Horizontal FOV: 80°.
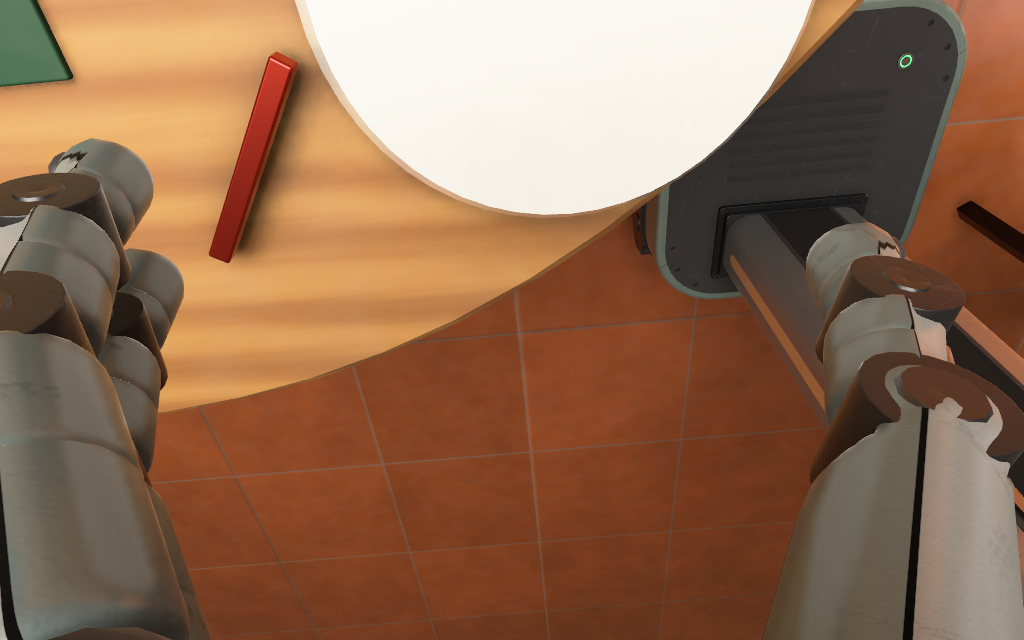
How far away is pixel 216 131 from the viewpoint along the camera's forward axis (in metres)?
0.372

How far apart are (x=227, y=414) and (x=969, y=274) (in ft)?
5.774

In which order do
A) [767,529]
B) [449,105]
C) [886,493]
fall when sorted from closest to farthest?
[886,493] < [449,105] < [767,529]

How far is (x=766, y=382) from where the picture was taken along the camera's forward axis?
1516 millimetres

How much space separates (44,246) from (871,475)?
0.348 ft

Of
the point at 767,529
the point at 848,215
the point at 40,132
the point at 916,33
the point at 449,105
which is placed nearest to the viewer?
the point at 449,105

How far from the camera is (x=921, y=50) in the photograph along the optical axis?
83.3cm

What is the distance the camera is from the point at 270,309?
1.471ft

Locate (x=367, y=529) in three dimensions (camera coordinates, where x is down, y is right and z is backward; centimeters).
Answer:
(61.9, -42.7, -180.4)

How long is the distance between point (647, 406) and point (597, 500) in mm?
380

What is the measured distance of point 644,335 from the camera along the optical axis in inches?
55.83

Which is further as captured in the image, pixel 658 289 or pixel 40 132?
pixel 658 289

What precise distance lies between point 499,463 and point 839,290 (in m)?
1.596

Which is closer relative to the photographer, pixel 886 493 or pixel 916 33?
pixel 886 493

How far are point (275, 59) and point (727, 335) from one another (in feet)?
4.190

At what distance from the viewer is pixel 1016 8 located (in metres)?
1.037

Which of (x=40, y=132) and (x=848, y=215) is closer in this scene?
(x=40, y=132)

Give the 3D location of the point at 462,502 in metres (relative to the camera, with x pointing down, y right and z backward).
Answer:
(0.522, -0.142, -1.746)

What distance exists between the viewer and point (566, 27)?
326mm

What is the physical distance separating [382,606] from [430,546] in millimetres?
376

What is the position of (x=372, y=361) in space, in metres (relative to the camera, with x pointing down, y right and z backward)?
(0.098, -0.328, -1.436)

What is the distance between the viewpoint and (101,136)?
0.371m

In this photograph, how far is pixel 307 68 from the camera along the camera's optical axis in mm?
353
